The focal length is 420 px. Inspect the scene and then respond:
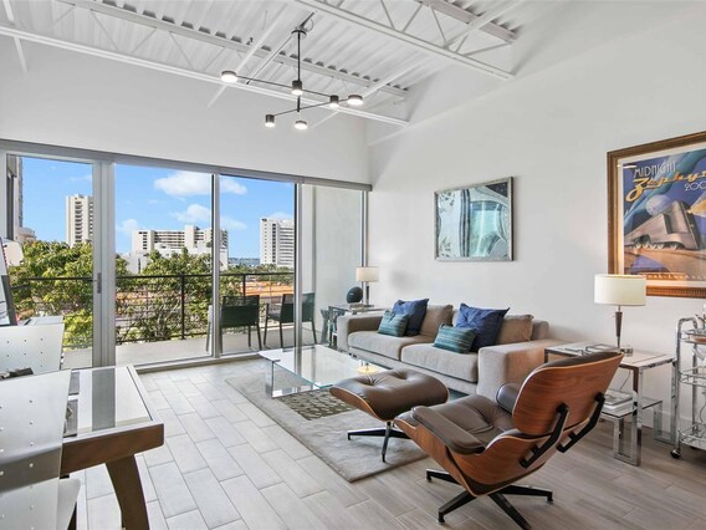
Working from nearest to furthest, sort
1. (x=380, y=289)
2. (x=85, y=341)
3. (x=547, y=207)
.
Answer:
(x=547, y=207) → (x=85, y=341) → (x=380, y=289)

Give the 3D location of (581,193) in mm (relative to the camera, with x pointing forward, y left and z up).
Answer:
(3808, -2088, 654)

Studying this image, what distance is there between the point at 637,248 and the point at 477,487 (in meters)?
2.49

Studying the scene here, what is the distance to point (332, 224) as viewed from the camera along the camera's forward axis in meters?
6.67

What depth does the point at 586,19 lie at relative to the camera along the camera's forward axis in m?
3.66

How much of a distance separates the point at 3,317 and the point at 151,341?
2270 mm

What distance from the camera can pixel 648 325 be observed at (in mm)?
3311

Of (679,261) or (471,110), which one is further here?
(471,110)

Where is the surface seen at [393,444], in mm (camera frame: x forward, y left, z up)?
(3022, -292, -1286)

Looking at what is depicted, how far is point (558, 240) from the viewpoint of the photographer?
4.01m

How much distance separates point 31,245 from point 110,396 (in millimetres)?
3892

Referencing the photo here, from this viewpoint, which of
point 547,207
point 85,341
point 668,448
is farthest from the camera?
point 85,341

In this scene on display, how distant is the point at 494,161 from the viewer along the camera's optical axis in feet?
15.4

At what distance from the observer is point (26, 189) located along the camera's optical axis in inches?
183

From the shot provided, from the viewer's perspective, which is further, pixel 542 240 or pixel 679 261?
pixel 542 240

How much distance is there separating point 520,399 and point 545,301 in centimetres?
260

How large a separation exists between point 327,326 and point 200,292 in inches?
76.4

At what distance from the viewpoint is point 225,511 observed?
226 cm

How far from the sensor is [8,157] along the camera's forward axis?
178 inches

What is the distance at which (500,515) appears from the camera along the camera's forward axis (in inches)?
85.2

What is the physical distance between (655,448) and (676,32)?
10.1ft

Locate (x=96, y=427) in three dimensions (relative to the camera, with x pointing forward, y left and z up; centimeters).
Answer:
(139, 83, -52)

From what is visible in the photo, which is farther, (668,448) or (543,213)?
(543,213)
